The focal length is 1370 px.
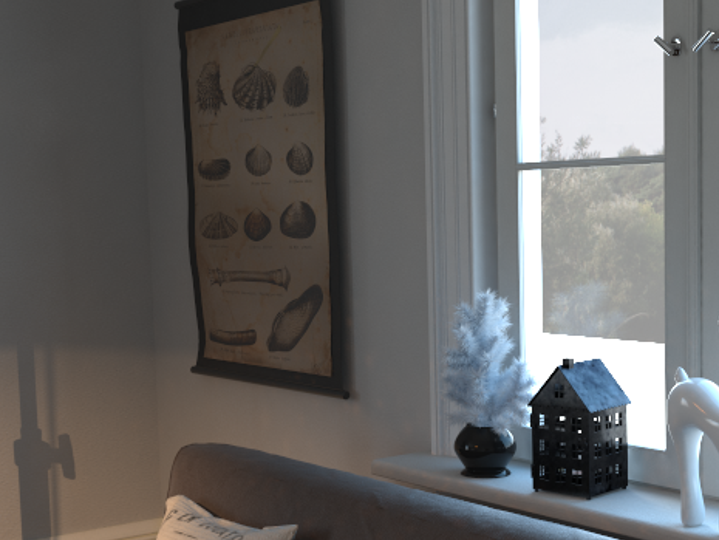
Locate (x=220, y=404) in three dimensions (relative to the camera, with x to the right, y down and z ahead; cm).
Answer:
(-43, 41, 419)

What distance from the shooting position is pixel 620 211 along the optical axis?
2954 millimetres

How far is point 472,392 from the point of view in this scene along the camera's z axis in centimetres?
313

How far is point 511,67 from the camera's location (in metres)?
3.18

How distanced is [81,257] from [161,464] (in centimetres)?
75

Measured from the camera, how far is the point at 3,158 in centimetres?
416

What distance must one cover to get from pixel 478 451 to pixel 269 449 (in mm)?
1088

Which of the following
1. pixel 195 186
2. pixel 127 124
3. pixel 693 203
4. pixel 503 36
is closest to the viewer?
pixel 693 203

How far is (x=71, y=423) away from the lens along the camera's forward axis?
14.2 feet

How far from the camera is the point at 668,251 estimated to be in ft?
9.36

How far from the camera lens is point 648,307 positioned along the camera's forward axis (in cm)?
291

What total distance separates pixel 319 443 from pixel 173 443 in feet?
2.70

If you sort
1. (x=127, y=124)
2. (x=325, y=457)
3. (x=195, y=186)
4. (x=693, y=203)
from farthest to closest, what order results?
(x=127, y=124) > (x=195, y=186) > (x=325, y=457) > (x=693, y=203)

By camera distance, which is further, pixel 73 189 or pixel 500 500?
pixel 73 189

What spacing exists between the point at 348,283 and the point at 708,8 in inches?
49.2

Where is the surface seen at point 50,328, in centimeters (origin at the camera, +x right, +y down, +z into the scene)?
(-98, 18, 426)

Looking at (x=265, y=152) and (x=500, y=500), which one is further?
(x=265, y=152)

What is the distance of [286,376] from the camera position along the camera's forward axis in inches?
151

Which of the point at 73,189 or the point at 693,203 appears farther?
the point at 73,189

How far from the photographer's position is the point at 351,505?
2.70 meters

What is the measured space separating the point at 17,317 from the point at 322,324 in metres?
1.09

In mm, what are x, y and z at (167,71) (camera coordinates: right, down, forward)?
(-605, -623, 4320)

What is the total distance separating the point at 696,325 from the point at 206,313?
5.83ft
